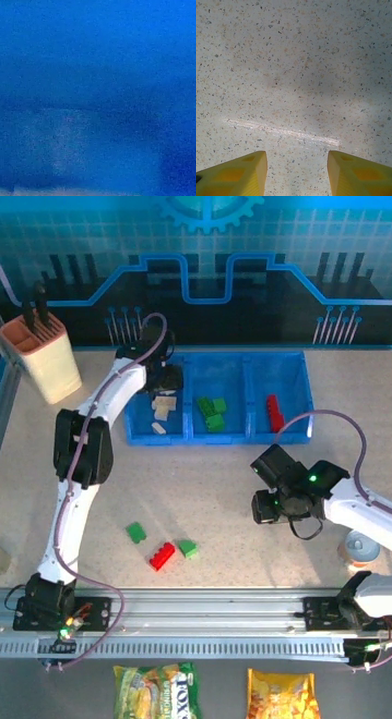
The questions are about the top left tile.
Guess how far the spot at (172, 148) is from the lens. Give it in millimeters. It's roughly 141 millimeters from the lens.
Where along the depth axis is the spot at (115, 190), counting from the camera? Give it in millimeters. Around 144 millimeters.
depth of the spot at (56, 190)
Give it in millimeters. 137 millimeters or so.
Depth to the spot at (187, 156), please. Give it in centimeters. I'd estimate 13.4 centimeters.
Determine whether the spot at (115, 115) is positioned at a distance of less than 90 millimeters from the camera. Nope
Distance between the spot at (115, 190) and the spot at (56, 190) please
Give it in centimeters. Close to 2.3 centimeters.
